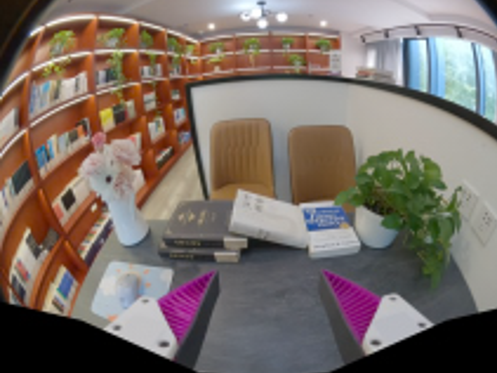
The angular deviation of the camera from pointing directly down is 59 degrees.
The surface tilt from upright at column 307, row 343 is 90 degrees.
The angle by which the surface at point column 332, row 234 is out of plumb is 89 degrees.
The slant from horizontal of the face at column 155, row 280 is 1 degree.
